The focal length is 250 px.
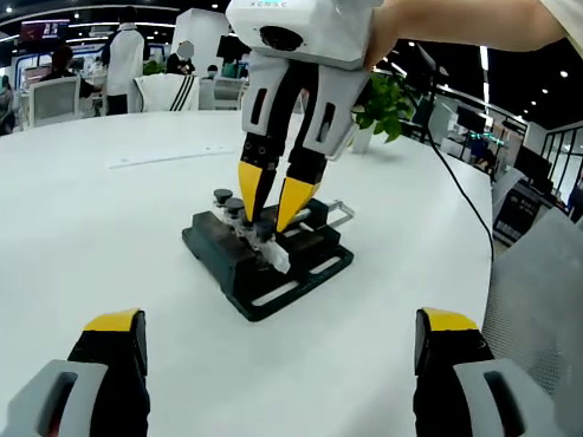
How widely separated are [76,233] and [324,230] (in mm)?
299

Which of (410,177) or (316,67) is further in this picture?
(410,177)

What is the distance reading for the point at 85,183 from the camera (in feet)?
1.02

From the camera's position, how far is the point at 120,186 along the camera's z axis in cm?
33.3

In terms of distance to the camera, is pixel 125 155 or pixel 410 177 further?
pixel 410 177

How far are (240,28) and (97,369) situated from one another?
160 millimetres

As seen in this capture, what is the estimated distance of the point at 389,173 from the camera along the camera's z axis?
66.9cm

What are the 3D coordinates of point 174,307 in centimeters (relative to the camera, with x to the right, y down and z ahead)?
(-9.6, 7.6, 18.2)

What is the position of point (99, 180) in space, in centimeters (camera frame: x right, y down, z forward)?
(-32.8, -6.2, 33.4)

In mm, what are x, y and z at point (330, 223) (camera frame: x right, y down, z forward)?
(55, 8, 352)

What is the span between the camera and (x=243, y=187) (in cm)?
18.9

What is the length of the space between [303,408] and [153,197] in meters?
0.33

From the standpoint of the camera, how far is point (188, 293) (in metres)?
0.20

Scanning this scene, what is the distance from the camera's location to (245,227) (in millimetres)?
214

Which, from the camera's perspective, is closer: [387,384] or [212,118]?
[387,384]

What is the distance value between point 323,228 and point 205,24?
16.190 ft

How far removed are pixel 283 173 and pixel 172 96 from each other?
924 millimetres

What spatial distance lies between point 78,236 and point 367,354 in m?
0.32

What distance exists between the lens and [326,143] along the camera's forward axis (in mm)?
157

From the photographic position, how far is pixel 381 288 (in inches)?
10.23

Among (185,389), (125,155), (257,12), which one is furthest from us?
(125,155)

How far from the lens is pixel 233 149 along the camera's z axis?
0.59m

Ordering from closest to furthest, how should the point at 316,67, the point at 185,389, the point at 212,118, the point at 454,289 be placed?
the point at 185,389
the point at 316,67
the point at 454,289
the point at 212,118
